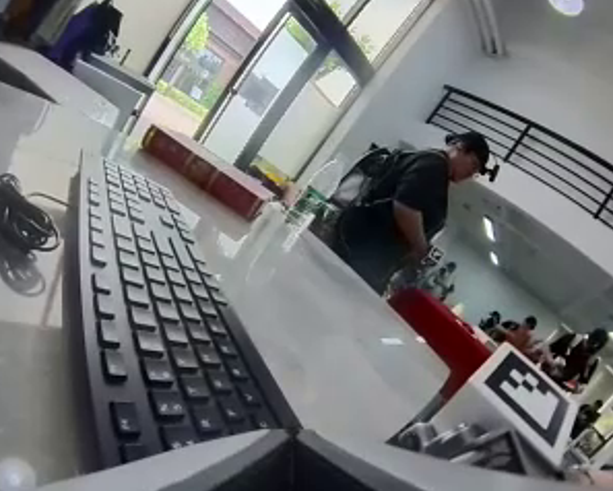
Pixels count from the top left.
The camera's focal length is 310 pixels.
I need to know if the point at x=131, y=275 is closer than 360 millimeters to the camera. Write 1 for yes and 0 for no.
1
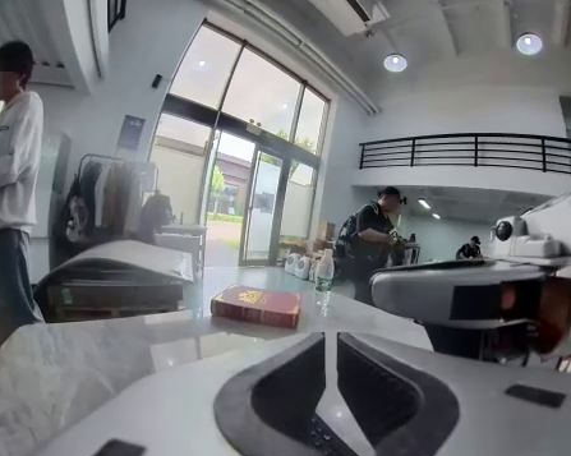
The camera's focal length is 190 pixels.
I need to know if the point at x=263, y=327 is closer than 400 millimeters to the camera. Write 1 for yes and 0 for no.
0
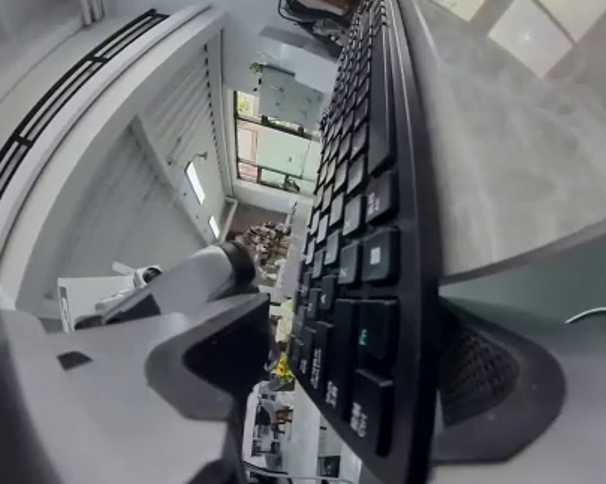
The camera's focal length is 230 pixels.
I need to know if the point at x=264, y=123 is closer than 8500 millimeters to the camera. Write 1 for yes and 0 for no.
1
